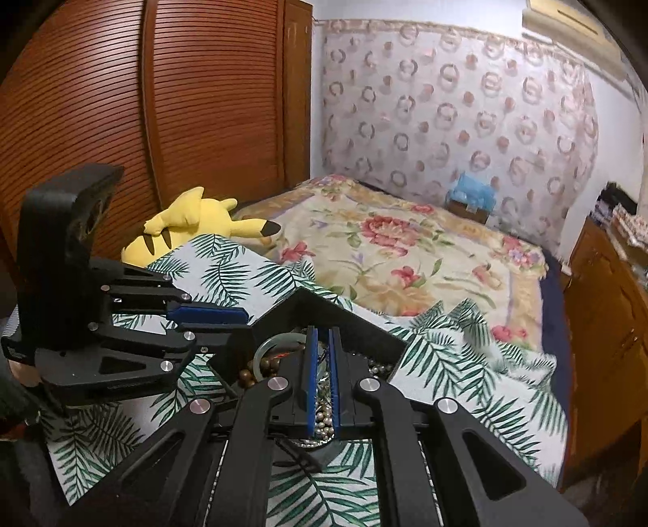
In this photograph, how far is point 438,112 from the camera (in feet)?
4.619

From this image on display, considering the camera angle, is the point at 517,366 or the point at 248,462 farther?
the point at 517,366

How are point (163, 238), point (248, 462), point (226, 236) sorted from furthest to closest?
point (226, 236) → point (163, 238) → point (248, 462)

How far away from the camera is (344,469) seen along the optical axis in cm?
16.7

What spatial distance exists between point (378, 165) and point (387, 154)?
129mm

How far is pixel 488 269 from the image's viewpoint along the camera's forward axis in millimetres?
845

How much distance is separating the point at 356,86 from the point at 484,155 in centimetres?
115.3

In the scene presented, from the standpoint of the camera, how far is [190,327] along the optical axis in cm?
13.9

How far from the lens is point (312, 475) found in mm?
164

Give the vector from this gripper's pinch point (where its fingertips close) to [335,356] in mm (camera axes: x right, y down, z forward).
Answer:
(4, -3, -31)

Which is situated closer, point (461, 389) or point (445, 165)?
point (461, 389)

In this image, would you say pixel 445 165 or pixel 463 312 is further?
pixel 445 165

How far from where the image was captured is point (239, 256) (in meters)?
0.406

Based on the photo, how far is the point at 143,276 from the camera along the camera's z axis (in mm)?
158

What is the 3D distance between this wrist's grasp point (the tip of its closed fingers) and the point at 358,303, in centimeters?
57.5

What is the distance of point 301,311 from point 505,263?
1.031m

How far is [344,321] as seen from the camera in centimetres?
24.4

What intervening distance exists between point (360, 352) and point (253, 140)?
3.832ft

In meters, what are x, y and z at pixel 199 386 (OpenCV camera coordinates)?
(-0.133, 0.121, 0.226)

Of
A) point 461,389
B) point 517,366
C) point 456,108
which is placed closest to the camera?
point 461,389

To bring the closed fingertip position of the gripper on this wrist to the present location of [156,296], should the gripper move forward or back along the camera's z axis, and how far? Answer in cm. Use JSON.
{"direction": "forward", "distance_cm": 1.9}

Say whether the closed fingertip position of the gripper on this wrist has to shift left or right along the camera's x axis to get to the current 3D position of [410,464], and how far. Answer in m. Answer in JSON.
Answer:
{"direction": "right", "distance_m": 0.021}

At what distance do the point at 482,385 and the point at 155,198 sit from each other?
1.132m

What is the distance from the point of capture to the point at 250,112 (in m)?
0.975

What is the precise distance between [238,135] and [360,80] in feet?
4.236

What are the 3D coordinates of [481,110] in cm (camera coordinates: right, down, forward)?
(112.0, -114.9, 121.4)

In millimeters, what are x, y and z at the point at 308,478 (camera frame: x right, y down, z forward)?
(-12, 175, 161)
